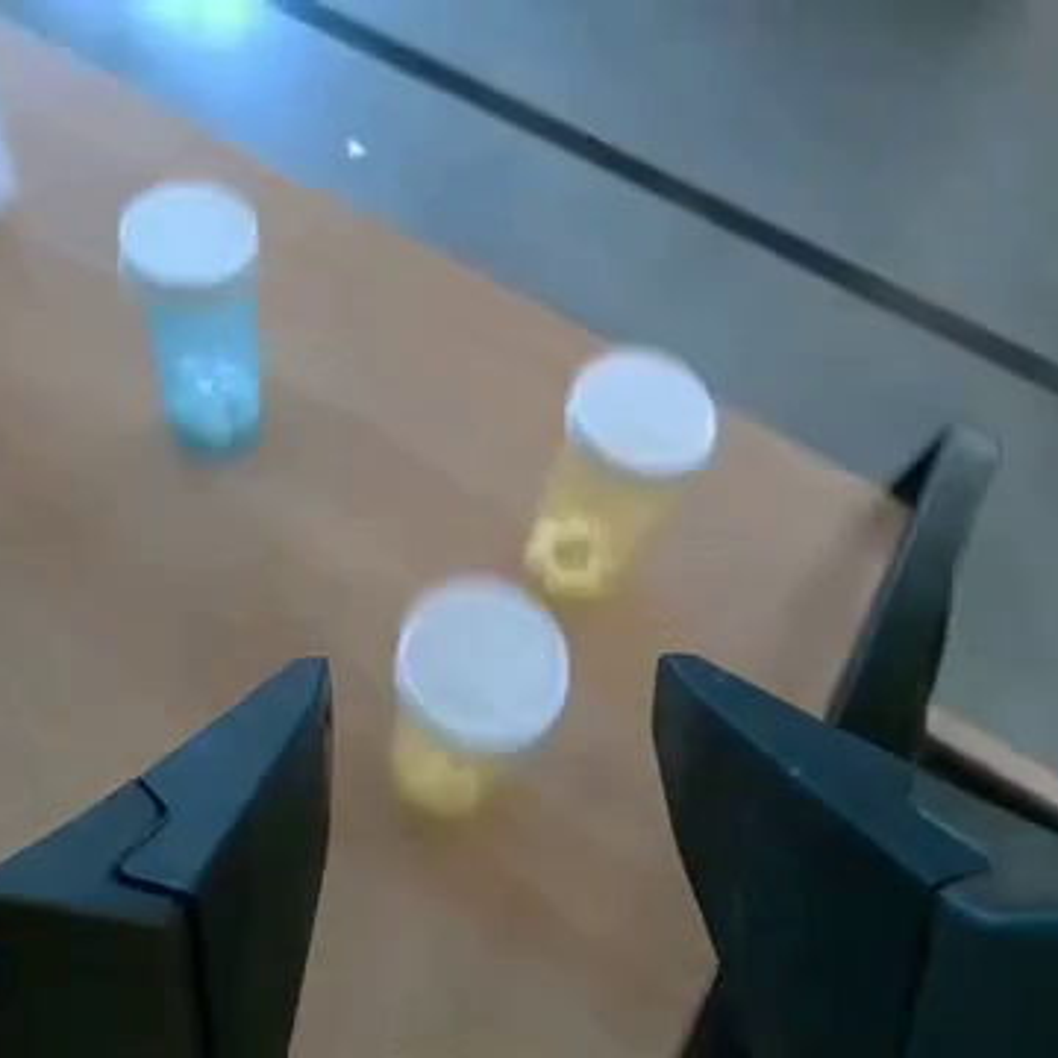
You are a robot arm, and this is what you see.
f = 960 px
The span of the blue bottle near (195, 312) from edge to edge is 2.2 cm.
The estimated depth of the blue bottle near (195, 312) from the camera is 18.4 cm.
